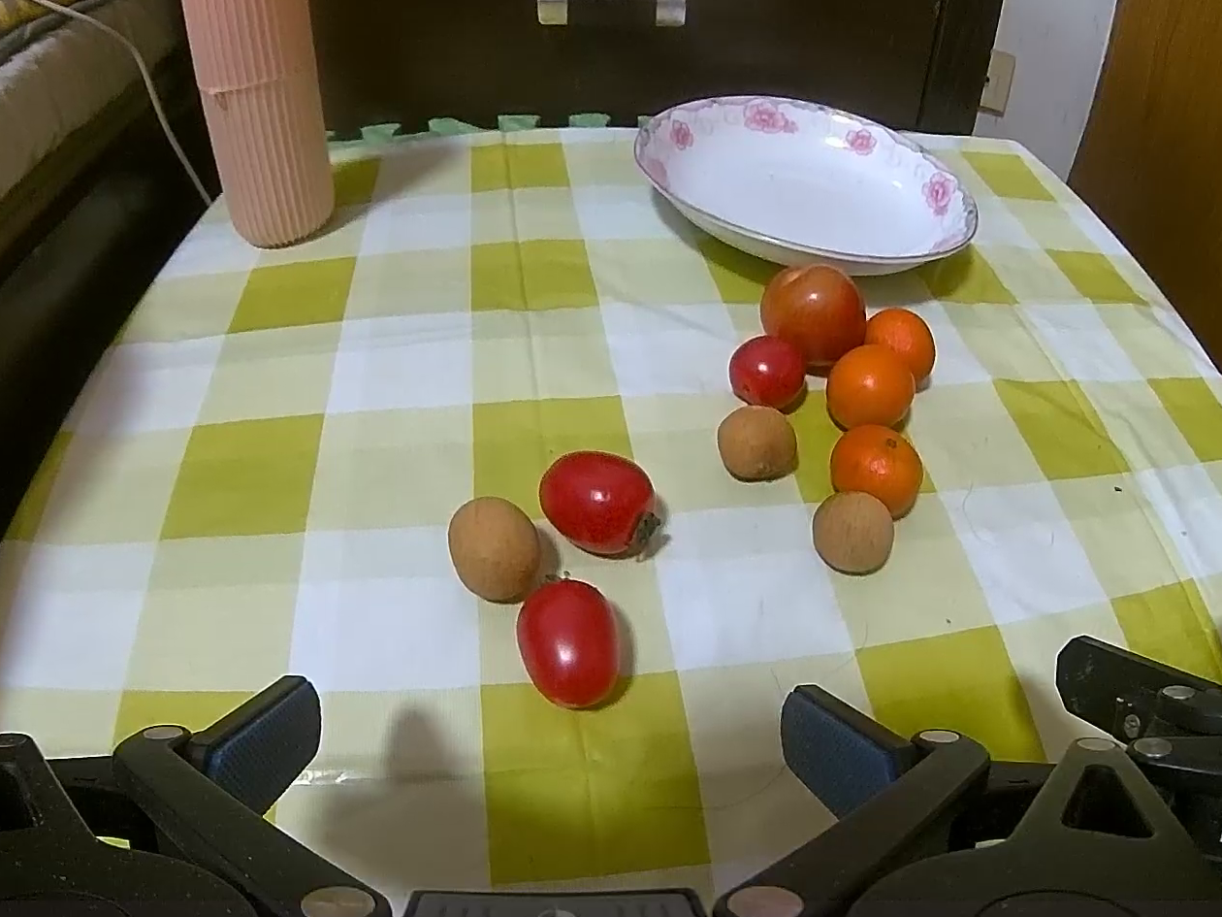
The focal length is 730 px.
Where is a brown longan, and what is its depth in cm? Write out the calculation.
Position in the image: (493, 548)
Edge pixels: (461, 581), (528, 518)
Apparent span = √((528 - 461)² + (581 - 518)²) = 92 px
Real span ≈ 2.6 cm
Distance = focal length × real span / apparent span = 730 × 2.6 / 92 = 20.6 cm
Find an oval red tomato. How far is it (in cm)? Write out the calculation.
Position in the image: (568, 642)
Edge pixels: (545, 583), (602, 704)
Apparent span = √((602 - 545)² + (704 - 583)²) = 134 px
Real span ≈ 3.6 cm
Distance = focal length × real span / apparent span = 730 × 3.6 / 134 = 19.6 cm
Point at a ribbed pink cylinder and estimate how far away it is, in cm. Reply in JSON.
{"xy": [253, 63], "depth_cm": 25.8}
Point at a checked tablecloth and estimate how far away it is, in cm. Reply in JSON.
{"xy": [403, 374], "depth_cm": 28.0}
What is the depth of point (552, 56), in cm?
40.0
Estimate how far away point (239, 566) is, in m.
0.22
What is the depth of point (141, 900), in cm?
5.5
